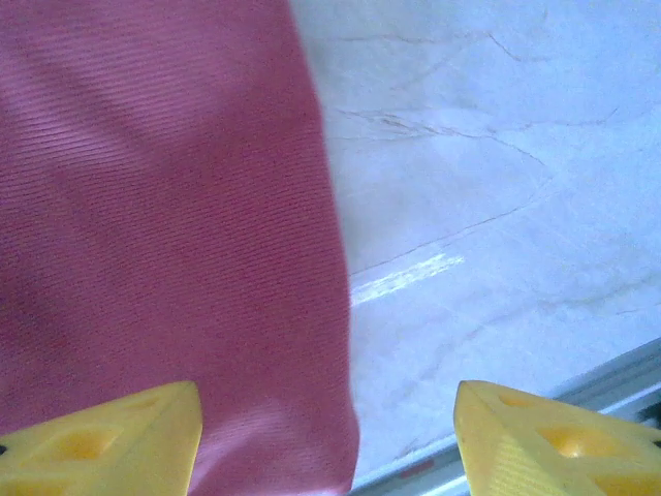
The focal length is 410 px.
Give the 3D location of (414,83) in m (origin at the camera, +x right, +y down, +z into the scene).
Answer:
(0.034, -0.062, 0.150)

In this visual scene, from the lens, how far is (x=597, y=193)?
0.173 meters

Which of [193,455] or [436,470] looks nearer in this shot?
[193,455]

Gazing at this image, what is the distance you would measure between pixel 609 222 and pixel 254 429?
172 mm

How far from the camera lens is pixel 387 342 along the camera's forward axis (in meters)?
0.173

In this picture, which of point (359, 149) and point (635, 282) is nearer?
point (359, 149)

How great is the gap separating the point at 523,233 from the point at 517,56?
0.070m

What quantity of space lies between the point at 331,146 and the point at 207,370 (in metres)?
0.091

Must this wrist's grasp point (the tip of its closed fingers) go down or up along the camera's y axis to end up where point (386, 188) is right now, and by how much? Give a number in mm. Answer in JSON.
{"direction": "up", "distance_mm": 59}

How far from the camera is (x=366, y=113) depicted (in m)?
0.150

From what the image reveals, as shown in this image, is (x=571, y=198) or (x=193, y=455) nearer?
(x=193, y=455)

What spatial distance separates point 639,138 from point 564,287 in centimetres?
7.0

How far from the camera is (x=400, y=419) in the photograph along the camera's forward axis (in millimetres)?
183

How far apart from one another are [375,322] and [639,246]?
127mm

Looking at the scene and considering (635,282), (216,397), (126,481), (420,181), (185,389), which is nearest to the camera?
(126,481)

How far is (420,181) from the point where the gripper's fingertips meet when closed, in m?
0.098

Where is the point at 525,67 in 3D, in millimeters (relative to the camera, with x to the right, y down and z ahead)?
(78, -70, 156)

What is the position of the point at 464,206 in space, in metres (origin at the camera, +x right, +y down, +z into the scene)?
(0.057, -0.018, 0.165)

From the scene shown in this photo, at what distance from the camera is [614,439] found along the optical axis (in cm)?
6.5

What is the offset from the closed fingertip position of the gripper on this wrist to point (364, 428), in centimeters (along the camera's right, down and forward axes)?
(1.7, 4.5, 8.9)

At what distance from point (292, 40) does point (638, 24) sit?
14.0 cm

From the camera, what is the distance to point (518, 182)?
0.166m

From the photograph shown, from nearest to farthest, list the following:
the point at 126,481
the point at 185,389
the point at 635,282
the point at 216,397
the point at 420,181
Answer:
the point at 126,481
the point at 185,389
the point at 216,397
the point at 420,181
the point at 635,282

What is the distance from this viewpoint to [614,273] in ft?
0.604

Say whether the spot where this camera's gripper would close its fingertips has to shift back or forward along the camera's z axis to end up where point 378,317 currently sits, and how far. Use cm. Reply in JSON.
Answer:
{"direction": "forward", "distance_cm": 7.7}

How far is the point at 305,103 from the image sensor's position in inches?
5.11

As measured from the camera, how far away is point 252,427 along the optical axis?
0.451ft
